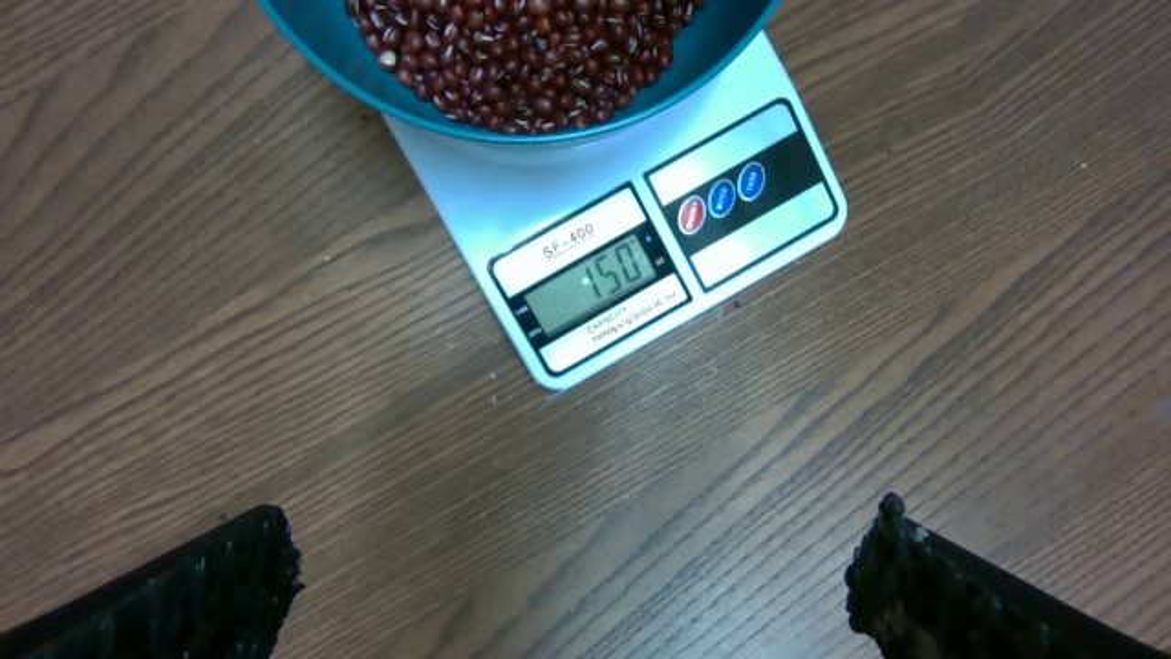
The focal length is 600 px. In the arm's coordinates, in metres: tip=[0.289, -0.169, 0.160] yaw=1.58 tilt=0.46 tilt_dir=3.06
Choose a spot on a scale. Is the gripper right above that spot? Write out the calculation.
Scale: pixel (615, 229)
Spot straight below the gripper: (569, 411)
Error right in the image ≈ 0.018 m
Error up in the image ≈ 0.076 m
Image right, in the arm's axes = (cos(yaw), sin(yaw)) = (cos(1.58), sin(1.58)) = (-0.009, 1.000)
Image up, in the arm's axes = (-sin(yaw), cos(yaw)) = (-1.000, -0.009)
Move = error right × image right + error up × image up = 0.018 × (-0.009, 1.000) + 0.076 × (-1.000, -0.009) = (-0.076, 0.017) m
Target = tip + move = (0.289, -0.169) + (-0.076, 0.017) = (0.213, -0.152) m
Distance to move = √((-0.076)² + 0.017²) = 0.078 m
Lined up (within 0.02 m)? 0.078 ≥ 0.02, so no
